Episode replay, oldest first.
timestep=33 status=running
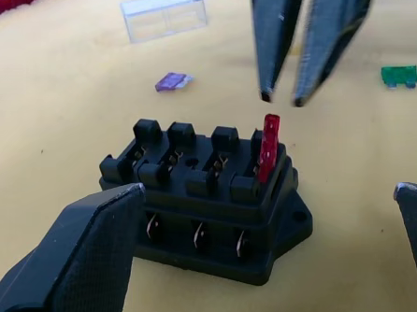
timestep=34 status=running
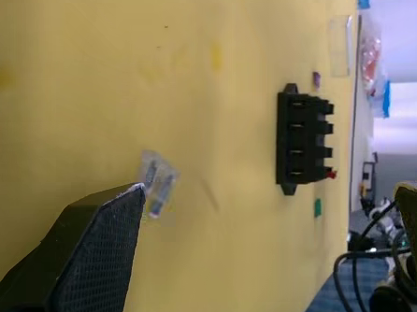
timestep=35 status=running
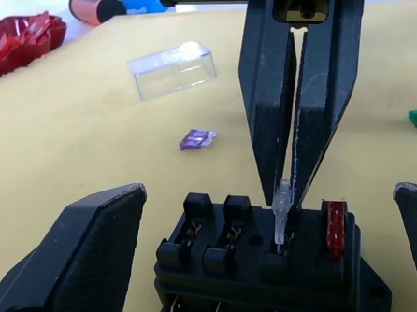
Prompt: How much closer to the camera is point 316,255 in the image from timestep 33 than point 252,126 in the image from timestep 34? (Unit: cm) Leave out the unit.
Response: 8.0

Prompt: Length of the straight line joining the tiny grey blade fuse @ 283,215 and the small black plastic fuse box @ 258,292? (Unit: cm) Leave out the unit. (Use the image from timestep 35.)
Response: 2.6

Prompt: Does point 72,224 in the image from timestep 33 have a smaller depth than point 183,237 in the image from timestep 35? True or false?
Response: true

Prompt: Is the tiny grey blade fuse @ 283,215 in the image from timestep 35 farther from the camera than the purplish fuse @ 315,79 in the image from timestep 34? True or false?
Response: false

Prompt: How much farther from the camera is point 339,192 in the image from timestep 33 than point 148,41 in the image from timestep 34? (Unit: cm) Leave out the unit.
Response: 2.5

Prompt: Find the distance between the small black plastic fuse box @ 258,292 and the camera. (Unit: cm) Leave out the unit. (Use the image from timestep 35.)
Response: 10.7

